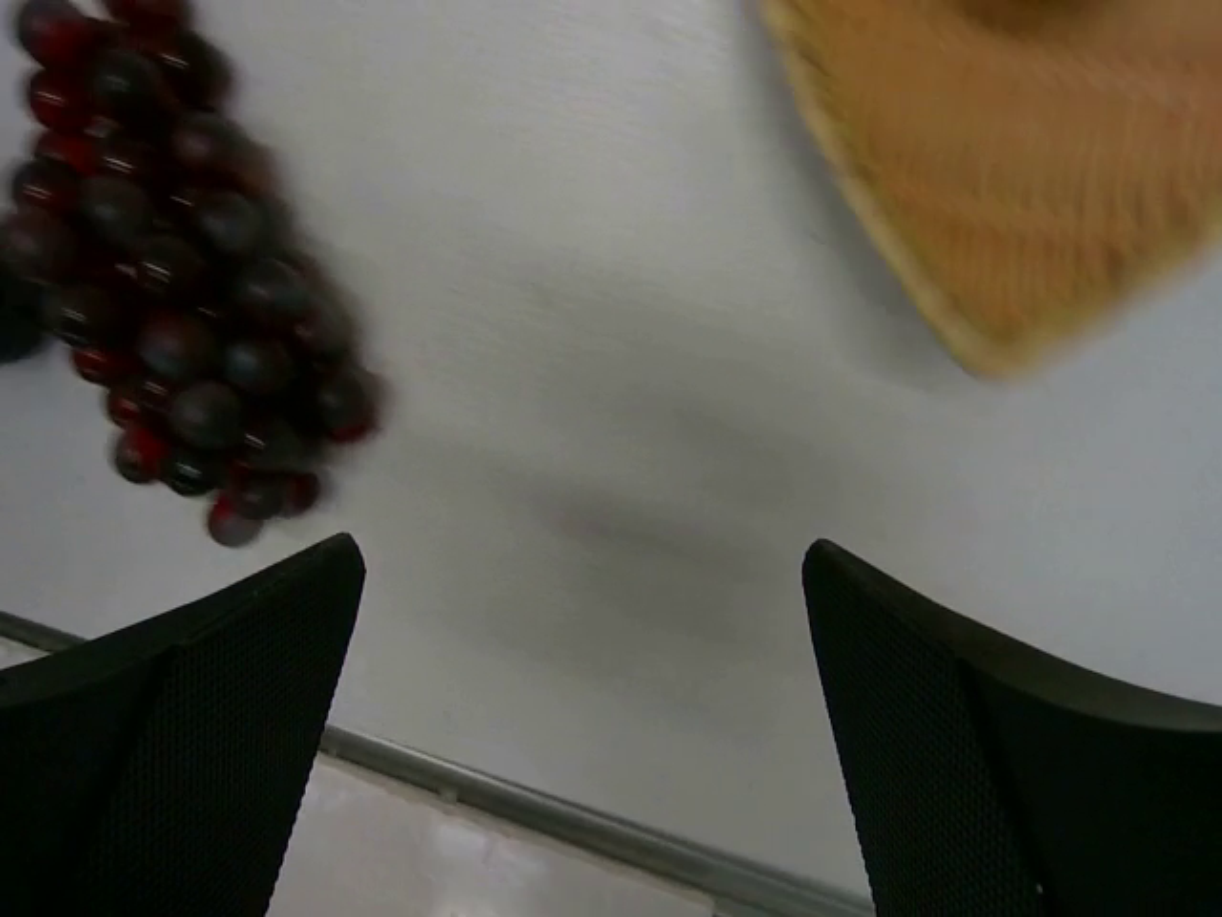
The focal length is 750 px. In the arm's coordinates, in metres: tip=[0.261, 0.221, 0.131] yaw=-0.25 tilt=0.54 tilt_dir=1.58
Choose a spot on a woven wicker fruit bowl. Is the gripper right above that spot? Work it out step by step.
Woven wicker fruit bowl: pixel (1024, 148)
Where the gripper would land: (646, 399)
Error right in the picture ≈ 0.099 m
Error up in the picture ≈ 0.079 m
Picture right, in the arm's axes = (cos(yaw), sin(yaw)) = (cos(-0.25), sin(-0.25)) = (0.969, -0.247)
Picture up, in the arm's axes = (-sin(yaw), cos(yaw)) = (0.247, 0.969)
Move = error right × picture right + error up × picture up = 0.099 × (0.969, -0.247) + 0.079 × (0.247, 0.969) = (0.115, 0.052) m
Target = tip + move = (0.261, 0.221) + (0.115, 0.052) = (0.376, 0.273) m
Length of the move = √(0.115² + 0.052²) = 0.126 m
Lined up (within 0.02 m)? 0.126 ≥ 0.02, so no
